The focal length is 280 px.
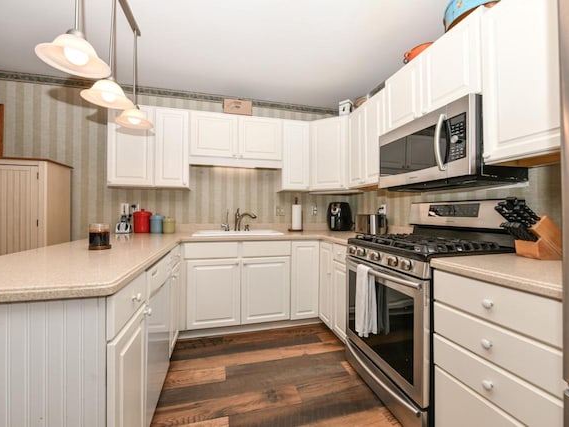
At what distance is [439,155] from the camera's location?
5.22 ft

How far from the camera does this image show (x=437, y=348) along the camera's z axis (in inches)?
51.5

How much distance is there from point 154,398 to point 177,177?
1945mm

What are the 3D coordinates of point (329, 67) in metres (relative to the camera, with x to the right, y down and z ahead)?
(0.42, -1.35, 2.61)

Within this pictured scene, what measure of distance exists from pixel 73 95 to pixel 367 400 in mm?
3773

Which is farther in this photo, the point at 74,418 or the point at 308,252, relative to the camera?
the point at 308,252

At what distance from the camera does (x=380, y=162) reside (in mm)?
2261

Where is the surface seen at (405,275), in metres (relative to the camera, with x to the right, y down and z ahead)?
(0.64, 0.33, 1.48)

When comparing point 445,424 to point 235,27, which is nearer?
point 445,424

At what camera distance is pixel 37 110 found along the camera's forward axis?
9.53ft

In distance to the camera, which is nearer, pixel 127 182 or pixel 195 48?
pixel 195 48

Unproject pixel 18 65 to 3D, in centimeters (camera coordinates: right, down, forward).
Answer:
(-248, -138, 272)

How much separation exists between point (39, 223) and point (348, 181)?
9.33 ft

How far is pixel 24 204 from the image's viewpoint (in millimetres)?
2517

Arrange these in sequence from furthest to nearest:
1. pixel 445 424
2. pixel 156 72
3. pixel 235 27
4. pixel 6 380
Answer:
pixel 156 72, pixel 235 27, pixel 445 424, pixel 6 380

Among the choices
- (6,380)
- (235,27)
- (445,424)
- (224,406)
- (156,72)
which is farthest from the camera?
(156,72)

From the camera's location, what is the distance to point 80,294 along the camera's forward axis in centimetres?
87

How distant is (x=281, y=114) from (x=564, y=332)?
10.6 ft

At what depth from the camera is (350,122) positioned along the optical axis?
2.89 metres

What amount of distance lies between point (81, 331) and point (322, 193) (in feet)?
9.39

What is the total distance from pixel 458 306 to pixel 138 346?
1380 millimetres

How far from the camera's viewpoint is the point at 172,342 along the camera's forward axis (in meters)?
2.18

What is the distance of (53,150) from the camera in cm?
295
